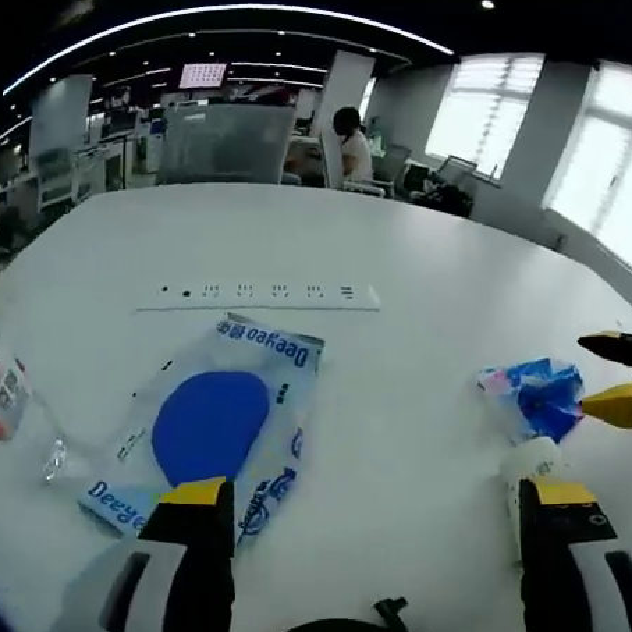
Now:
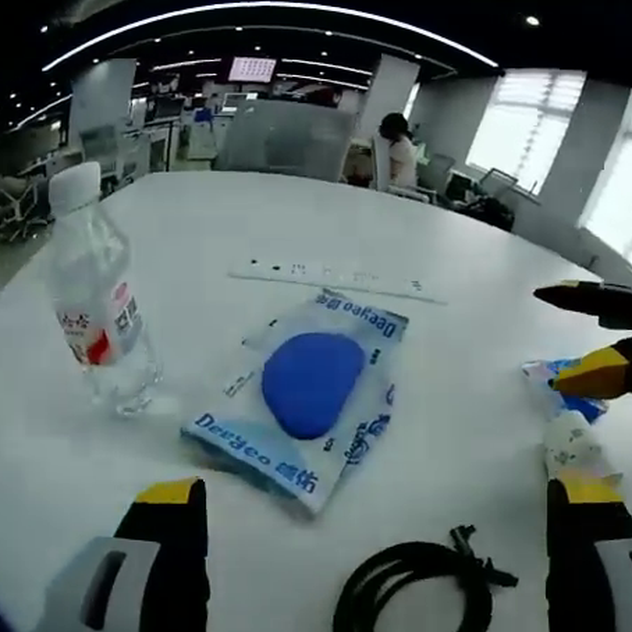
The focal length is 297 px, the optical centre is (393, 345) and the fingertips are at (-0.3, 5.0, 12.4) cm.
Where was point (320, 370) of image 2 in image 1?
[217, 419]
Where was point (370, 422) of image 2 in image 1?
[273, 480]
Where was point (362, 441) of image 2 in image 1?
[260, 506]
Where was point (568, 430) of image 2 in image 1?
[534, 464]
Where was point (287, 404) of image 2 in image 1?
[178, 465]
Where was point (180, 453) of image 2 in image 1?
[79, 526]
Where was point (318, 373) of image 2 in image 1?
[213, 423]
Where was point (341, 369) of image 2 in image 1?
[242, 414]
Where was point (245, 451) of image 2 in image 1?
[134, 524]
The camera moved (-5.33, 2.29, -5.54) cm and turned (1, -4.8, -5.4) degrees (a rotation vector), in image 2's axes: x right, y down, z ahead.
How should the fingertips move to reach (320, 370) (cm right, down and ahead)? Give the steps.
In image 1: (217, 419)
Lens distortion: too large to triangulate
Estimated depth ~ 23.6 cm
Right of the camera ~ -5.9 cm
Down from the camera ~ 2.1 cm
From the fingertips = (right, down, depth) - fingertips = (-5.9, 2.1, 23.6) - (-0.3, 5.0, 12.4) = (-5.6, -2.9, 11.2) cm
Between the fingers? no
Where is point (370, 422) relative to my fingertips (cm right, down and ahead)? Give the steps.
In image 1: (273, 480)
Lens distortion: too large to triangulate
Estimated depth ~ 21.9 cm
Right of the camera = (x - centre x) * depth / focal length = (370 - 393) * 21.9 / 297 = -1.7 cm
Down from the camera = (y - centre y) * depth / focal length = (422 - 345) * 21.9 / 297 = 5.7 cm
From the fingertips = (right, down, depth) - fingertips = (-1.7, 5.7, 21.9) - (-0.3, 5.0, 12.4) = (-1.4, 0.7, 9.5) cm
Between the fingers? no
